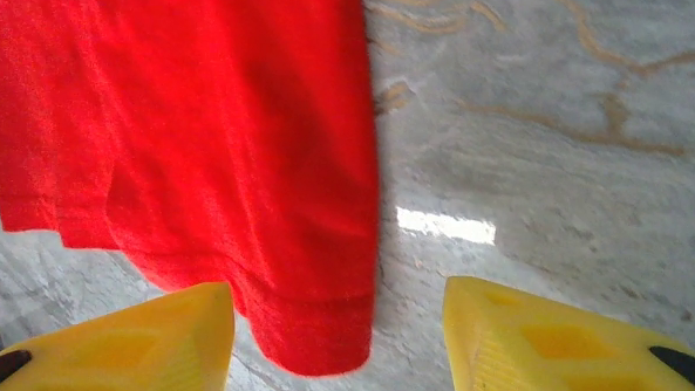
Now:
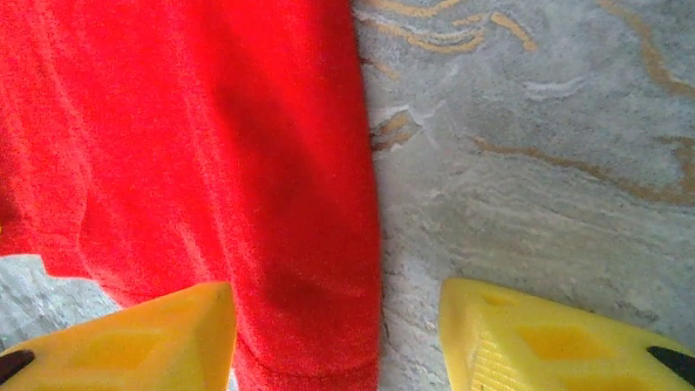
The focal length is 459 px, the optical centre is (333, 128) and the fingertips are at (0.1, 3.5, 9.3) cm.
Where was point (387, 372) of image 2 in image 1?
[381, 310]
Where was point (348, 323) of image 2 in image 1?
[350, 258]
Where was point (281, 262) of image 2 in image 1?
[296, 208]
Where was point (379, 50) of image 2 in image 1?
[383, 33]
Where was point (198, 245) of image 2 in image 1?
[219, 204]
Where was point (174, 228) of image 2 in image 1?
[196, 192]
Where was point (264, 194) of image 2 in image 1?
[284, 153]
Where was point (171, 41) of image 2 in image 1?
[206, 28]
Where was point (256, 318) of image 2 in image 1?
[273, 255]
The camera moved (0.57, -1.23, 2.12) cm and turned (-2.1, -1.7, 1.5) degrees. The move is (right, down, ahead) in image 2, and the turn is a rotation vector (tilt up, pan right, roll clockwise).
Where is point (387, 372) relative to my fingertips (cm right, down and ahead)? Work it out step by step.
In image 1: (381, 310)
Lens distortion: small
With the camera's turn undone = (381, 310) rotated by (2.1, 1.7, -1.5) degrees = (399, 290)
Parallax in y = 290 − 372 = -82 px
Pixels from centre = 290 − 128 = 162 px
Depth = (focal length × move down − pixels from centre × move ahead) / parallax = (459 × (-1.23) − 162 × 2.12) / (-82) = (-564.57 − 343.44) / (-82) = -908.01 / (-82) = 11.1 cm
Right of the camera = (x − centre x) × depth / focal length = (387 − 333) × 11.1 / 459 = 1.3 cm
Down from the camera = (y − centre y) × depth / focal length = (372 − 128) × 11.1 / 459 = 5.9 cm
From the fingertips = (right, down, depth) − fingertips = (1.3, 5.9, 11.1) − (0.1, 3.5, 9.3) = (1.2, 2.4, 1.8) cm
Between the fingers? no
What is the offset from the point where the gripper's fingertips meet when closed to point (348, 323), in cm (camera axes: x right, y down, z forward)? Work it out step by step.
In image 1: (350, 258)
Lens distortion: small
With the camera's turn undone = (350, 258) rotated by (2.1, 1.7, -1.5) degrees = (367, 240)
Parallax in y = 240 − 323 = -83 px
Pixels from centre = 240 − 128 = 112 px
Depth = (focal length × move down − pixels from centre × move ahead) / parallax = (459 × (-1.23) − 112 × 2.12) / (-83) = (-564.57 − 237.44) / (-83) = -802.01 / (-83) = 9.7 cm
Right of the camera = (x − centre x) × depth / focal length = (348 − 333) × 9.7 / 459 = 0.3 cm
Down from the camera = (y − centre y) × depth / focal length = (323 − 128) × 9.7 / 459 = 4.1 cm
From the fingertips = (right, down, depth) − fingertips = (0.3, 4.1, 9.7) − (0.1, 3.5, 9.3) = (0.2, 0.6, 0.4) cm
Between the fingers? yes
